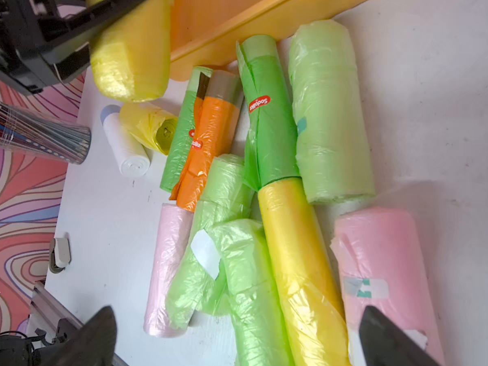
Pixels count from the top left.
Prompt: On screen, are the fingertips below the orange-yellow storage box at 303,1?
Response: Yes.

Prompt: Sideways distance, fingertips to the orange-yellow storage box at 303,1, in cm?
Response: With respect to the gripper tips, the lateral displacement of the orange-yellow storage box at 303,1 is 5.5 centimeters right.

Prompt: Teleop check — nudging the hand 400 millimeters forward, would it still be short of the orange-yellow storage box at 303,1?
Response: No

